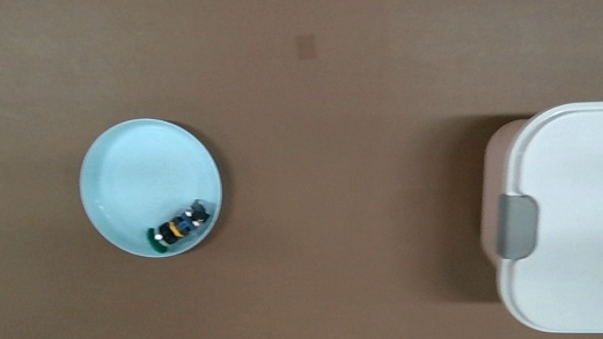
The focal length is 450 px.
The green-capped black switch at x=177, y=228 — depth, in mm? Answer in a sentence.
From the viewpoint of this photo, the green-capped black switch at x=177, y=228 is 572 millimeters away.

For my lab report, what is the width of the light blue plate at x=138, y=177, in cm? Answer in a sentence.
Measured across, the light blue plate at x=138, y=177 comes to 18.8 centimeters.

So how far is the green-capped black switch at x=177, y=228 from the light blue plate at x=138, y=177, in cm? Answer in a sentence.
The light blue plate at x=138, y=177 lies at a distance from the green-capped black switch at x=177, y=228 of about 9.2 centimeters.

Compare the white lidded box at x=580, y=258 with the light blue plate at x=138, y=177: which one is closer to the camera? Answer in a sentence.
Looking at the white lidded box at x=580, y=258 and the light blue plate at x=138, y=177, what sits nearer the lens is the white lidded box.

